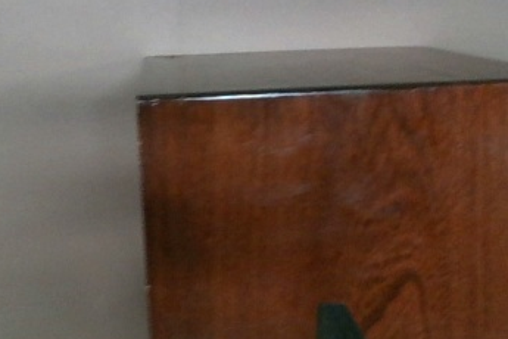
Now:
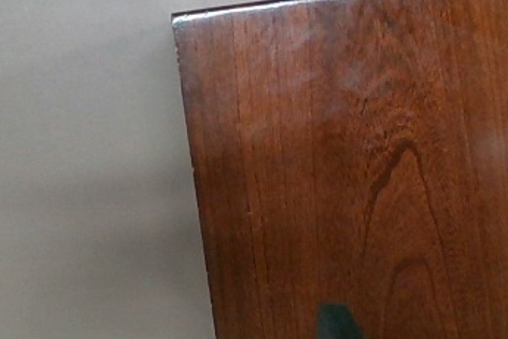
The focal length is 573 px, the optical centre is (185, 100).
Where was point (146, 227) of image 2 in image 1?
[90, 288]
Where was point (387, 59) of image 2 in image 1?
[400, 175]
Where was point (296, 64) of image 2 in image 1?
[288, 172]
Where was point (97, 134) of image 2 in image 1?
[42, 180]
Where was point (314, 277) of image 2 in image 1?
out of view
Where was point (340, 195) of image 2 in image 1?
hidden
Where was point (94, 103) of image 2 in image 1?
[41, 144]
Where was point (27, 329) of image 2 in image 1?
out of view
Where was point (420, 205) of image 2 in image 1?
out of view
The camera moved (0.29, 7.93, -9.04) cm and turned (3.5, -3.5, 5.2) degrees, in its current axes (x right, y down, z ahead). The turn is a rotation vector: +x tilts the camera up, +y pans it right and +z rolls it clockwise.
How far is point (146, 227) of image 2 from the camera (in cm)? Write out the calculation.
In image 1: (90, 288)
Lens distortion: small
Corrected for the turn = (90, 288) rotated by (-3.5, 3.5, -5.2) degrees = (143, 332)
Shift in y = 332 − 227 = 105 px
Pixels from centre = 332 − 100 = 232 px
Depth = (focal length × move down − pixels from centre × move ahead) / shift = (573 × 7.93 − 232 × (-9.04)) / 105 = (4543.89 − (-2097.28)) / 105 = 6641.17 / 105 = 63.2 cm
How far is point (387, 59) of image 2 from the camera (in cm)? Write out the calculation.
In image 1: (400, 175)
Lens distortion: small
Corrected for the turn = (400, 175) rotated by (-3.5, 3.5, -5.2) degrees = (451, 191)
Shift in y = 191 − 59 = 132 px
Pixels from centre = 191 − 100 = 91 px
Depth = (focal length × move down − pixels from centre × move ahead) / shift = (573 × 7.93 − 91 × (-9.04)) / 132 = (4543.89 − (-822.64)) / 132 = 5366.53 / 132 = 40.7 cm
